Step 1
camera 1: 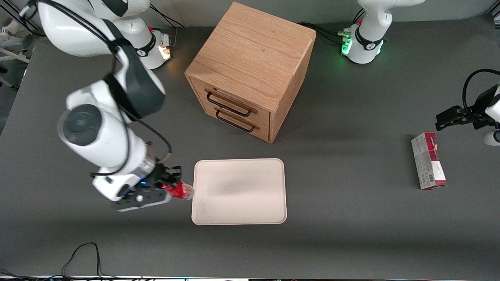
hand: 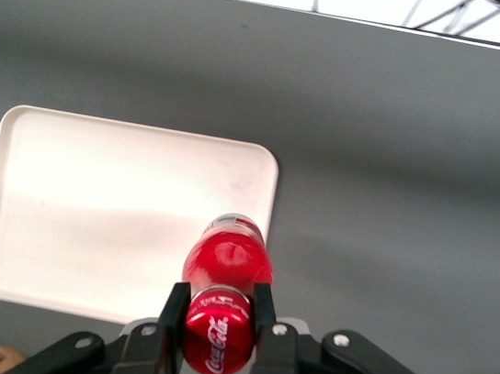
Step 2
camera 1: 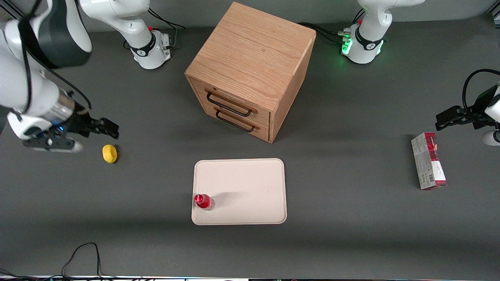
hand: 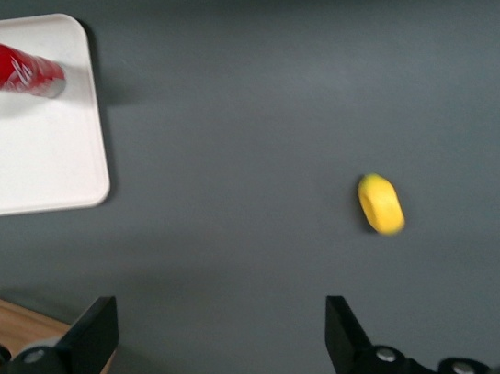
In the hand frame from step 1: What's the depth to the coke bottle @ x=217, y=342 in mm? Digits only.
123
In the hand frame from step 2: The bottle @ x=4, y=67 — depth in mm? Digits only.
343
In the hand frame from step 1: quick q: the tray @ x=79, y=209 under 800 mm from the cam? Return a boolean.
true
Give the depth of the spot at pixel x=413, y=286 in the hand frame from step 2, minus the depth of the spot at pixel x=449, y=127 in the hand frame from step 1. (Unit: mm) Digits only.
72
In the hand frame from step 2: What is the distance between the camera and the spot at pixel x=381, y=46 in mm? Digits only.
499
